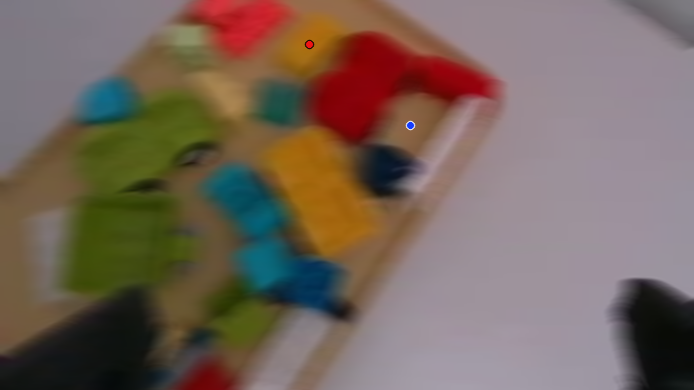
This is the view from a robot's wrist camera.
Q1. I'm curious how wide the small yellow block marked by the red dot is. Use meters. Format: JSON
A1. {"estimate_m": 0.04}

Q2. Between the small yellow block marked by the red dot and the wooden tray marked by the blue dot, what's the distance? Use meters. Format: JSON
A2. {"estimate_m": 0.11}

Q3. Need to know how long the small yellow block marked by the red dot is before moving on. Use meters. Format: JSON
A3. {"estimate_m": 0.06}

